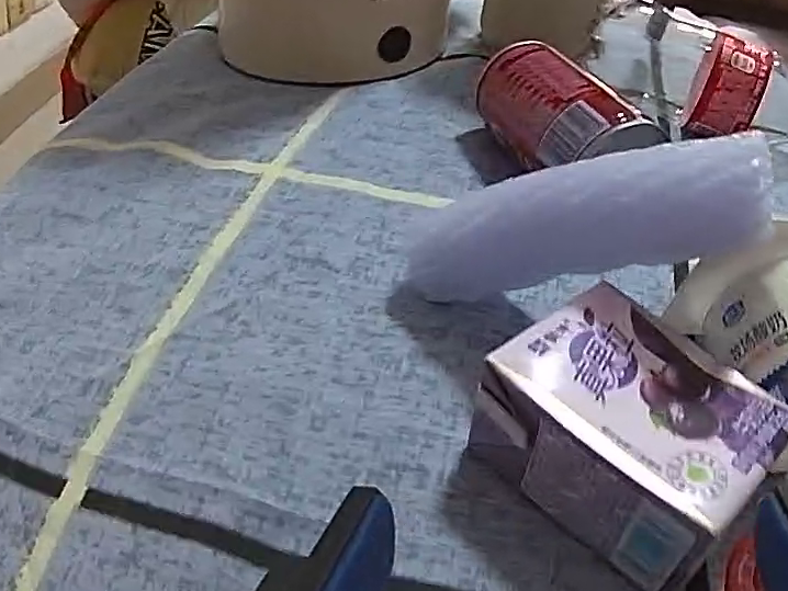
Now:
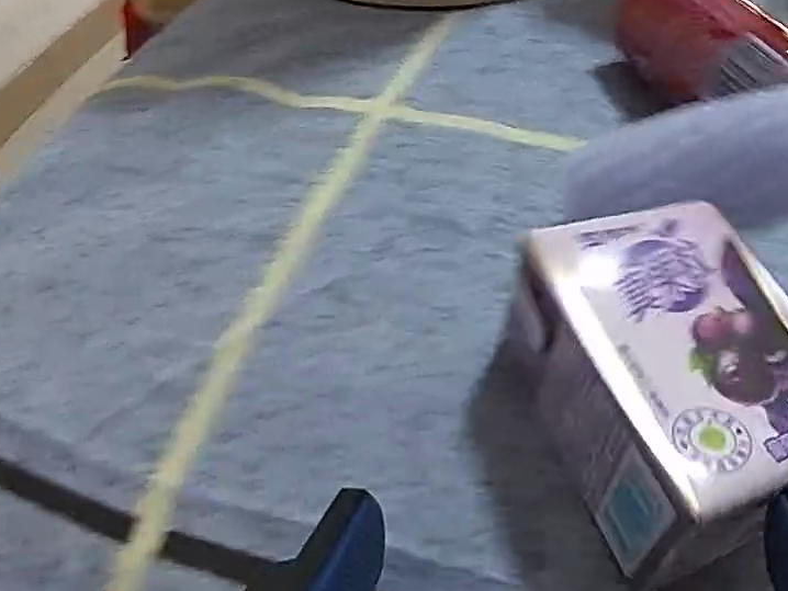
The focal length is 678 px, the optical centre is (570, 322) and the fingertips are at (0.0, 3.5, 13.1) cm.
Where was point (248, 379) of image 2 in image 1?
[158, 376]
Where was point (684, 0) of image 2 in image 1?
[530, 74]
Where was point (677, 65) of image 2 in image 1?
[523, 130]
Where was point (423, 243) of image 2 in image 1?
[300, 277]
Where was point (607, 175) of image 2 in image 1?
[441, 233]
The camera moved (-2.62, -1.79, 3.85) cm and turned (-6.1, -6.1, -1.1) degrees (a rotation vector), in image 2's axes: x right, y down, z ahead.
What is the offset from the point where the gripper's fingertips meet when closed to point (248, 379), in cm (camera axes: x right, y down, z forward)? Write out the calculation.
In image 1: (158, 376)
Lens distortion: noticeable, but triangulation still works here
Without the rotation = (158, 376) rotated by (6.1, 6.1, 1.1) degrees = (252, 296)
Disparity in y = 296 − 379 = -83 px
Pixels from centre = 296 − 322 = -26 px
Depth = (focal length × move down − pixels from centre × move ahead) ÷ disparity = (678 × (-1.79) − (-26) × 3.85) ÷ (-83) = (-1213.62 − (-100.1)) ÷ (-83) = -1113.52 ÷ (-83) = 13.4 cm
Right of the camera ≈ -6.9 cm
Down from the camera ≈ 1.2 cm
From the fingertips = (right, down, depth) − fingertips = (-6.9, 1.2, 13.4) − (0.0, 3.5, 13.1) = (-6.9, -2.3, 0.3) cm
Between the fingers? no
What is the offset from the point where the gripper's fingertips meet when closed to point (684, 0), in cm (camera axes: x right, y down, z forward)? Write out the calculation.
In image 1: (530, 74)
Lens distortion: too large to triangulate
Depth ≈ 21.7 cm
Right of the camera ≈ 4.0 cm
Down from the camera ≈ -11.4 cm
From the fingertips = (right, down, depth) − fingertips = (4.0, -11.4, 21.7) − (0.0, 3.5, 13.1) = (4.0, -14.9, 8.6) cm
Between the fingers? no
